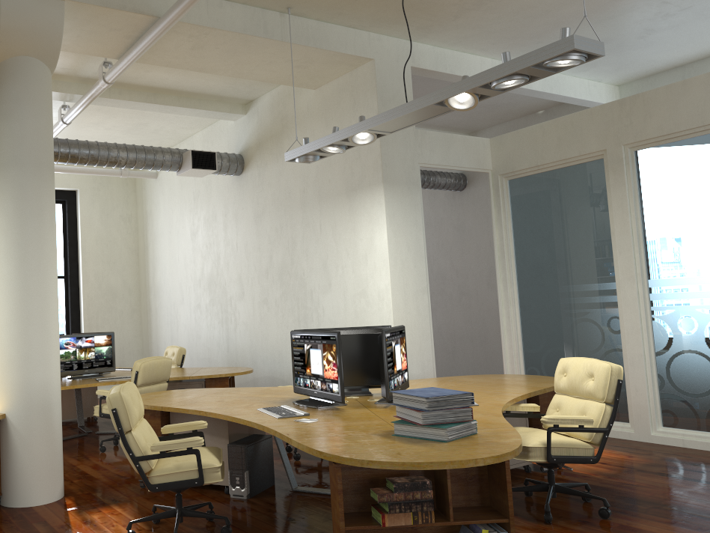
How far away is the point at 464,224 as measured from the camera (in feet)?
41.3

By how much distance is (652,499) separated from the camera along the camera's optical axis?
520 centimetres

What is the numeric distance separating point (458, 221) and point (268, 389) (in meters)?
7.36

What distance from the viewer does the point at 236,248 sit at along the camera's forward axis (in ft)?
31.7

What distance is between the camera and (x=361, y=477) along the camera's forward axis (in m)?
3.62

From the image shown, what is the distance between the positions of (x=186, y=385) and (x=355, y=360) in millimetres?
3189

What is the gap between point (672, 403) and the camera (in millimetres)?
7077

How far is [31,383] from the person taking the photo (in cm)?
499

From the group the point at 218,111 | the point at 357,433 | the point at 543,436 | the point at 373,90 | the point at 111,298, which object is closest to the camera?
the point at 357,433

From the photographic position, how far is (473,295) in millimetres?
12438

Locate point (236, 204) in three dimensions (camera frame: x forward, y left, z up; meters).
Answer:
(9.63, 1.73, 0.91)

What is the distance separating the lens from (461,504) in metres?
3.71

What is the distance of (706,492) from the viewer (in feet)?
17.6

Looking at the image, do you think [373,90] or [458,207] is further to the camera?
[458,207]

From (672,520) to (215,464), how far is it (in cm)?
294

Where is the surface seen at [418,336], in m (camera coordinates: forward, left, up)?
(7.44, -0.66, -0.75)

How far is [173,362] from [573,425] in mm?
6051

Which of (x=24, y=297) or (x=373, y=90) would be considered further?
(x=373, y=90)

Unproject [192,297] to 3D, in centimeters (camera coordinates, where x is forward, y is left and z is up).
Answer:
(1075, 267, -52)

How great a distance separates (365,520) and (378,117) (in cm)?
314

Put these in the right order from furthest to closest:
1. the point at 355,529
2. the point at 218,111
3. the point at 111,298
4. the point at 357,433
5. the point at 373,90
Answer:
the point at 111,298, the point at 218,111, the point at 373,90, the point at 357,433, the point at 355,529

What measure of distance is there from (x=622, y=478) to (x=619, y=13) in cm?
485
